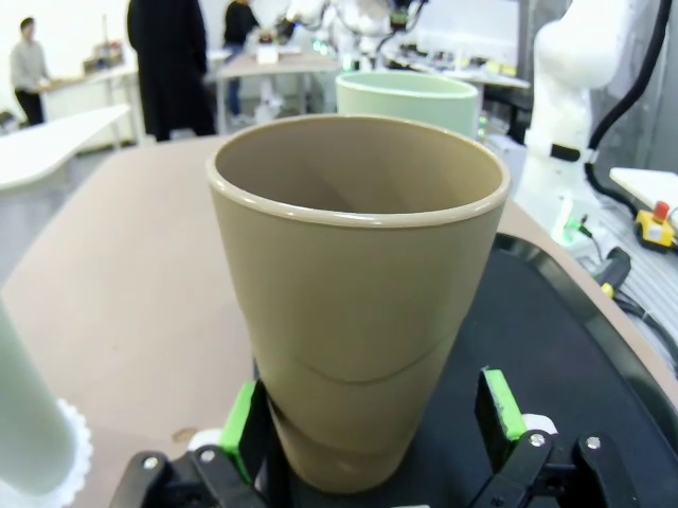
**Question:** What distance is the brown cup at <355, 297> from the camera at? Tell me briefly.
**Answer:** Estimated at 3.2 inches.

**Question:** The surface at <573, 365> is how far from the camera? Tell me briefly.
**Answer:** It's about 9.2 inches away.

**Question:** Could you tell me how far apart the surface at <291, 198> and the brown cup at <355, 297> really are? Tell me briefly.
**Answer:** About 2.7 inches.

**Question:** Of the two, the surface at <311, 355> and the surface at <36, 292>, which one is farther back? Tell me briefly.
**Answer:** I think the surface at <36, 292>.

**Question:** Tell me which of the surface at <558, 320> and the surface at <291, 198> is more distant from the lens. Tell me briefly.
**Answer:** The surface at <558, 320>, by depth.

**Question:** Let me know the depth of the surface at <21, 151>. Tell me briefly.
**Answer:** Estimated at 30.2 inches.

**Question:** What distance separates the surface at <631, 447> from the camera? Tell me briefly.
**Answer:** 6.8 inches from the camera.

